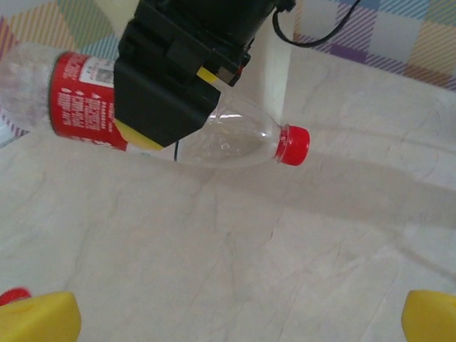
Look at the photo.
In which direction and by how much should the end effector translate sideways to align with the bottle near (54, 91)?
left by 12.5 centimetres
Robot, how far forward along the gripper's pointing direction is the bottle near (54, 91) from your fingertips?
15.8 centimetres
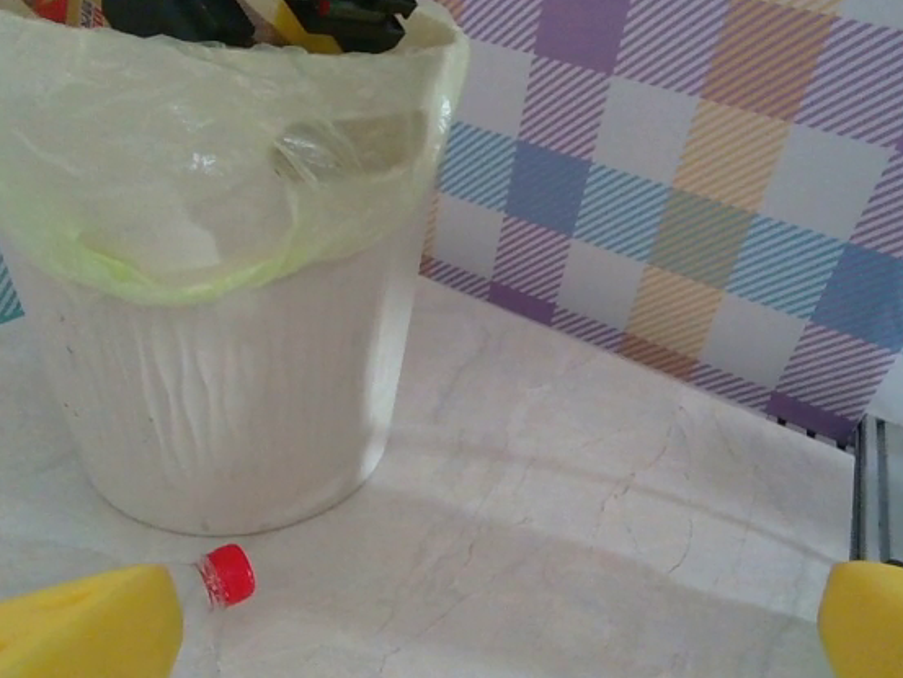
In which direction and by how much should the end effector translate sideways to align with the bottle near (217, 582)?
left by 14.8 centimetres
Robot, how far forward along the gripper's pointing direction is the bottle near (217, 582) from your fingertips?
18.7 centimetres
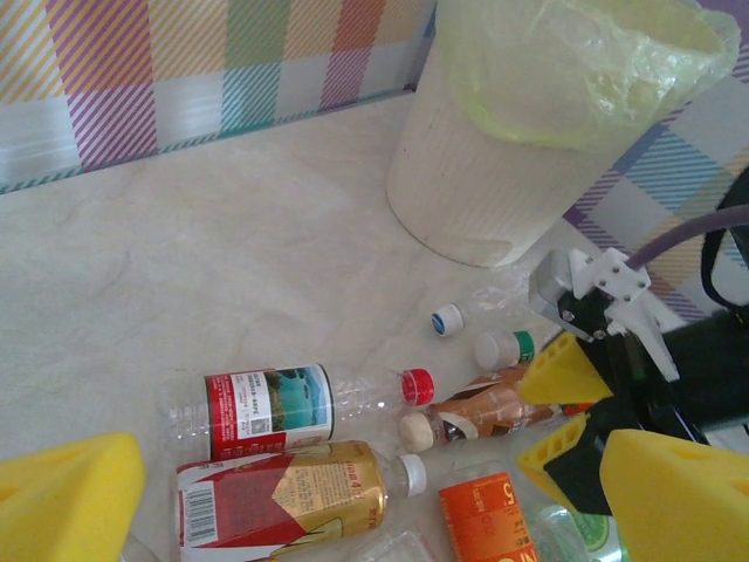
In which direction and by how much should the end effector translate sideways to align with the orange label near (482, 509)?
right by 8.4 centimetres
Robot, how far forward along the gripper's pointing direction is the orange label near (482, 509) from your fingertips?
16.0 centimetres
